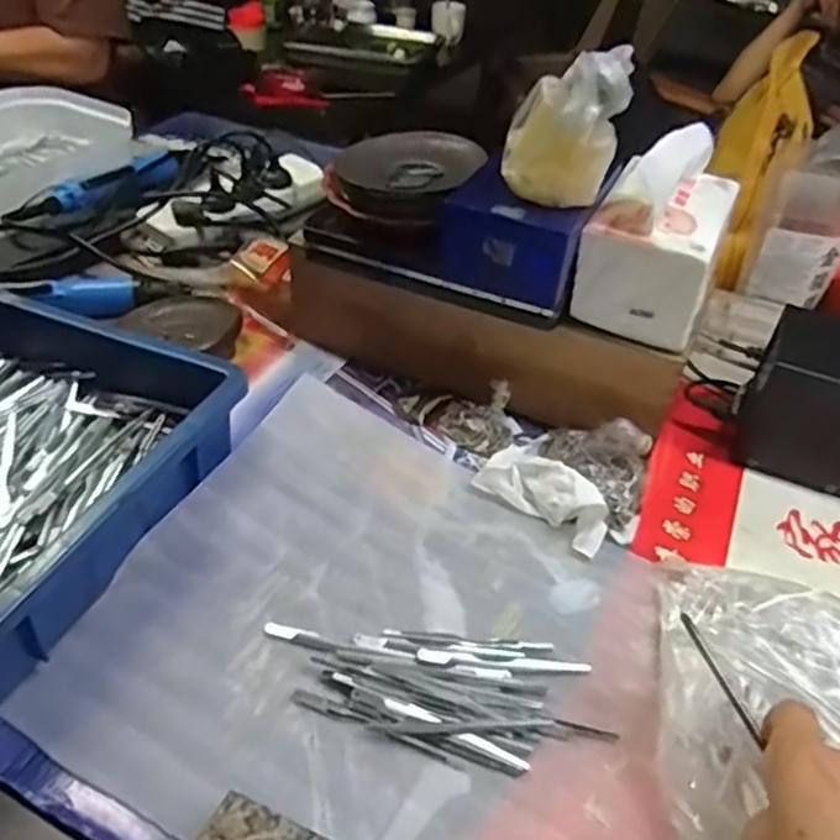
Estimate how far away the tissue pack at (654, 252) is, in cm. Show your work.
Endpoints: (695, 123), (628, 340)
Physical size ≈ 16.8 cm
Apparent size = √((695 − 628)² + (340 − 123)²) = 227 px
Focal length ≈ 740 px
Depth = focal length × physical size / apparent size = 740 × 16.8 / 227 = 54.8 cm
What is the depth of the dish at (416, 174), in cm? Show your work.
Endpoints: (326, 169), (472, 176)
Physical size ≈ 11.5 cm
Apparent size = √((472 − 326)² + (176 − 169)²) = 146 px
Depth = focal length × physical size / apparent size = 740 × 11.5 / 146 = 58.3 cm
